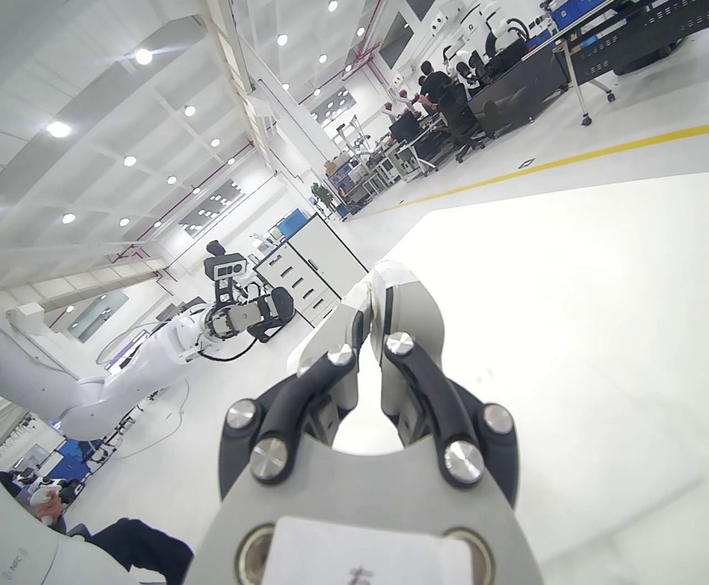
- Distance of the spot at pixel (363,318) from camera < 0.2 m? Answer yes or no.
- yes
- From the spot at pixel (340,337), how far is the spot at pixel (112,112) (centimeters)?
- 476.6 cm
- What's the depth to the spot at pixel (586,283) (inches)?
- 10.3 in
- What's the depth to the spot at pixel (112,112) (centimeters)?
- 298.9 cm
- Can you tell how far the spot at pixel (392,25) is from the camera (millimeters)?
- 5520 mm
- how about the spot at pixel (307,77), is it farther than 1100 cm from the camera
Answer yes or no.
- no
